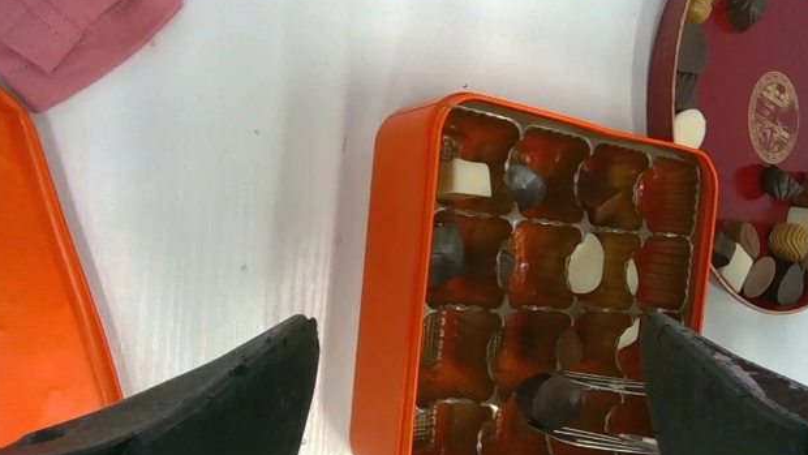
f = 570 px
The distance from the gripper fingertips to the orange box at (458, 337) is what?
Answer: 12.2cm
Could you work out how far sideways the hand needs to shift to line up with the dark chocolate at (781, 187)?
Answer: 22.6cm right
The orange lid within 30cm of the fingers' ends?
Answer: Yes
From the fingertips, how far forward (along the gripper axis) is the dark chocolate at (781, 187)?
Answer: 22.4cm
